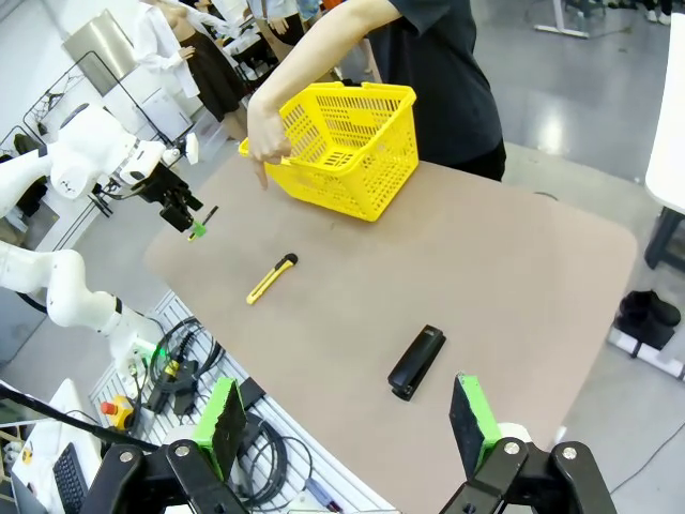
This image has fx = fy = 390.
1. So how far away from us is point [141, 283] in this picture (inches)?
Approx. 107 inches.
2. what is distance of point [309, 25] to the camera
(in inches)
Approx. 89 inches.
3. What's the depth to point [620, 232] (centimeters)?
Approx. 56 centimeters.
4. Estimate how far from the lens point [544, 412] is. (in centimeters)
Approx. 47 centimeters.
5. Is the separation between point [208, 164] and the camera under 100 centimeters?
Nope.
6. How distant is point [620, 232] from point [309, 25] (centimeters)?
Approx. 244 centimeters.
